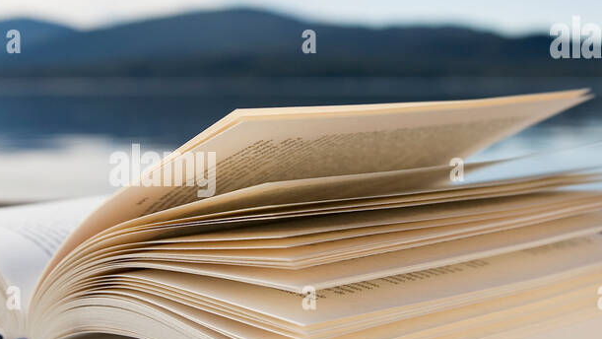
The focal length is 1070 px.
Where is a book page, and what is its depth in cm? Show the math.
Position in the image: (317, 147)
Endpoints: (60, 247), (586, 94)
Span in pixels = sqrt((586 - 60)^2 + (247 - 94)^2) = 548 px
Real span ≈ 17.0 cm
Distance = focal length * real span / span in pixels = 1070 * 17.0 / 548 = 33.2 cm
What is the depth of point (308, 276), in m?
0.301
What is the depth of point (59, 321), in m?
0.355
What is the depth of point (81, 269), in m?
0.348
